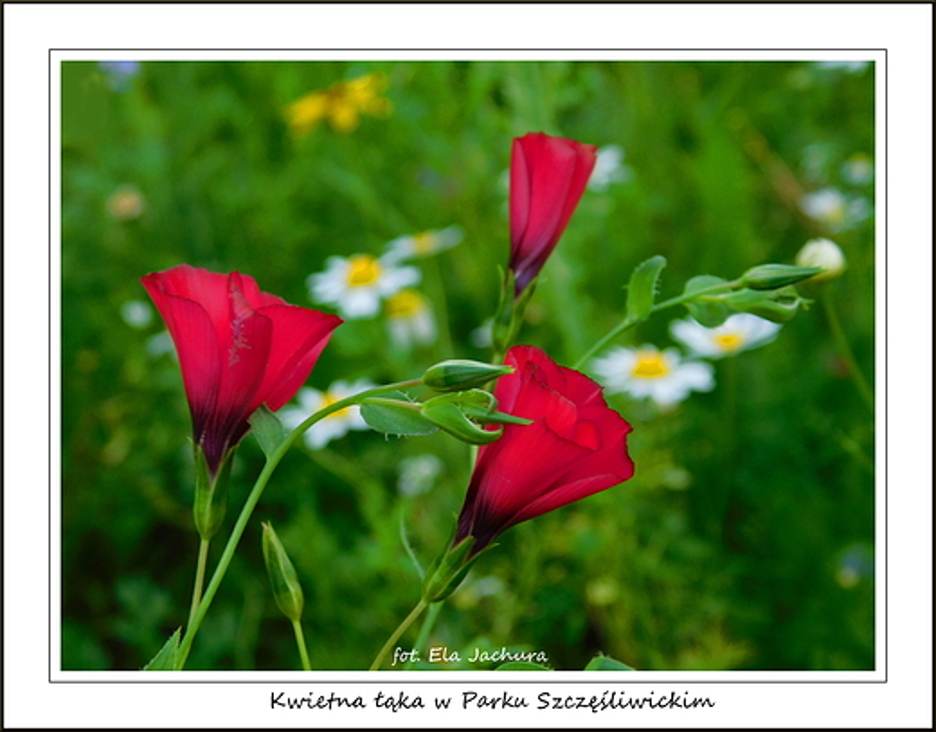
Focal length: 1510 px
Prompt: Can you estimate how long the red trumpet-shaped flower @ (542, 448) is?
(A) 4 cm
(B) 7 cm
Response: A

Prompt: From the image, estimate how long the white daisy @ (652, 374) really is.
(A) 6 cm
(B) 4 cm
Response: B

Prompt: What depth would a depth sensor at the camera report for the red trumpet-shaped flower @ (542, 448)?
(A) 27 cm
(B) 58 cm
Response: A

